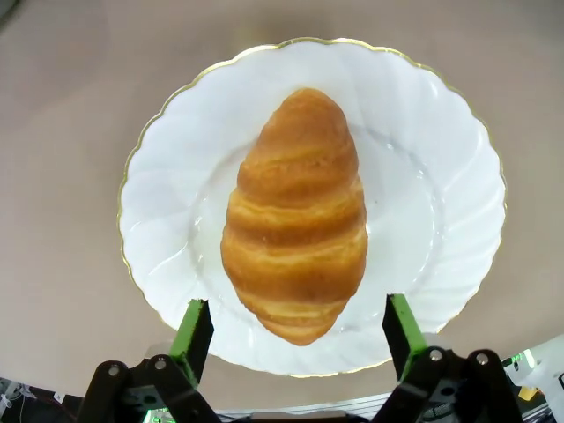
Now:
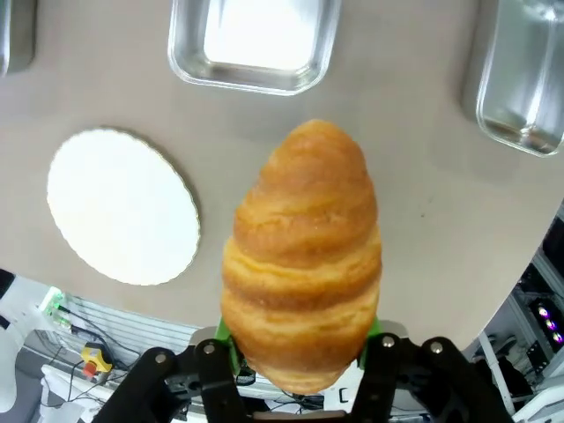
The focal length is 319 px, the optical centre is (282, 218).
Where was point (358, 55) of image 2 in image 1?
out of view
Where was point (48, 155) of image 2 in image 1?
[102, 181]
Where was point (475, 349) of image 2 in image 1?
out of view
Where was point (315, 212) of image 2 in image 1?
moved
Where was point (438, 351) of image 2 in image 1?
on the gripper
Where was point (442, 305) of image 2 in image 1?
out of view
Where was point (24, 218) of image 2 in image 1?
[87, 325]
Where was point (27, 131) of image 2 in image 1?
[41, 147]
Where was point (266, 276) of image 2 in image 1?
moved
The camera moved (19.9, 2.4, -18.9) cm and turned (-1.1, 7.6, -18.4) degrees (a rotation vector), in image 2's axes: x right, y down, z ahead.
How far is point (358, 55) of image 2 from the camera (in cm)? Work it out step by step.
Match in image 1: out of view, so can't triangulate
Estimated depth ≈ 26.6 cm
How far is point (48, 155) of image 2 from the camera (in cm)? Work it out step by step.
Match in image 1: (102, 181)
Lens distortion: too large to triangulate
Estimated depth ≈ 33.5 cm
